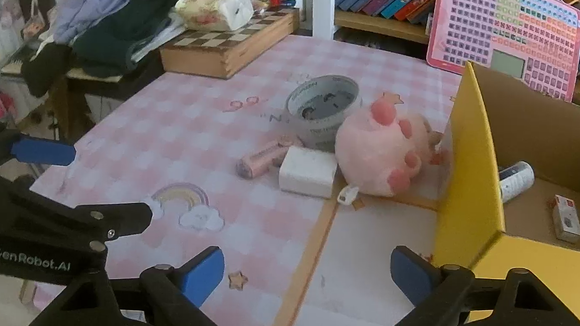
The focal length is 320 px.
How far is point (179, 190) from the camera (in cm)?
30.6
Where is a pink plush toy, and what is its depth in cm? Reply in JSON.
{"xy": [382, 149], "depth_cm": 25.9}
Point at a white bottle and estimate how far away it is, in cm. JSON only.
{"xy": [517, 178], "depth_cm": 27.4}
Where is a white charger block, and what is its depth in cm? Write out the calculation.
Location: (307, 170)
Opposite edges: (281, 166), (334, 177)
Size in pixels = sqrt((334 - 281)**2 + (177 - 166)**2) = 54 px
Actual size ~ 5.1 cm
Depth = focal length * actual size / size in pixels = 320 * 5.1 / 54 = 30.2 cm
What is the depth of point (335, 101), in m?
0.337
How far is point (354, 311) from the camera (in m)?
0.220
